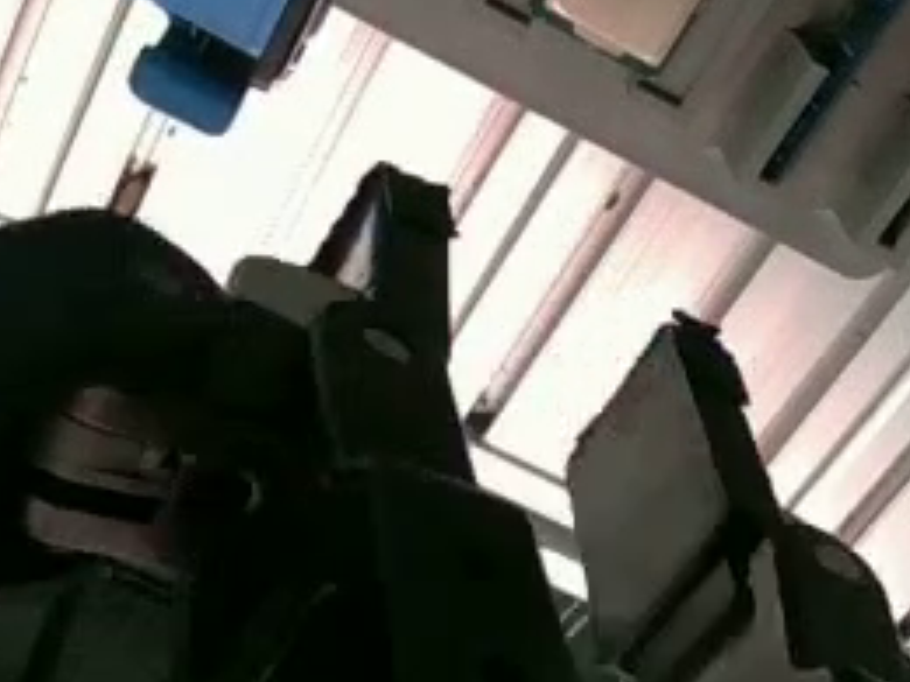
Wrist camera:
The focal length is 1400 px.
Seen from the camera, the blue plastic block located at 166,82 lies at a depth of 20 centimetres.
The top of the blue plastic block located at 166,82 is 17 centimetres above the table.
